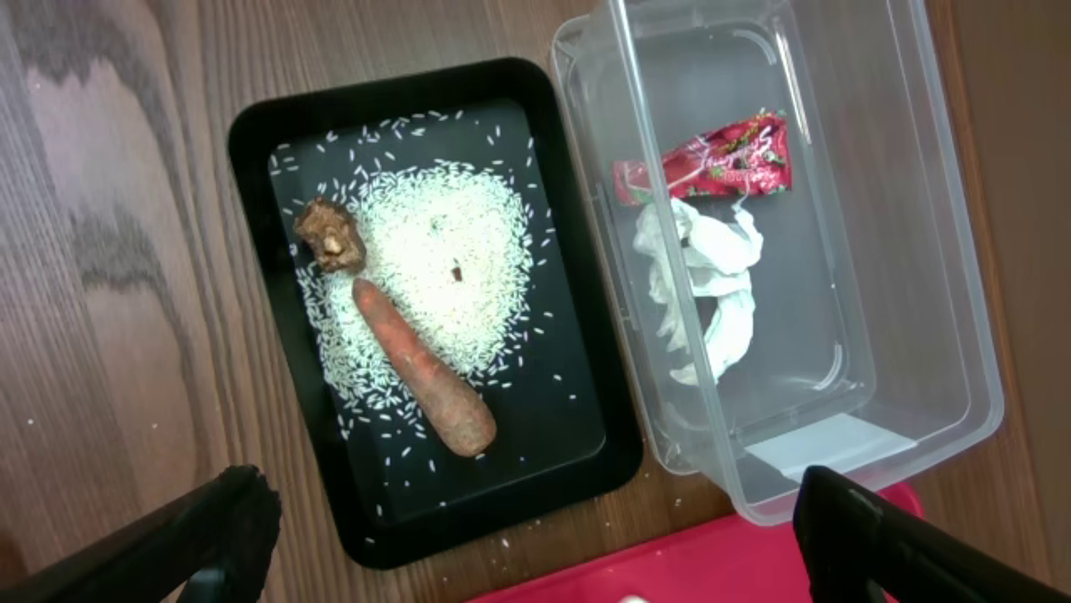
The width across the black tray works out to twenty centimetres.
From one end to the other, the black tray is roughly twenty-eight centimetres.
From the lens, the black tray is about thirty-seven centimetres away.
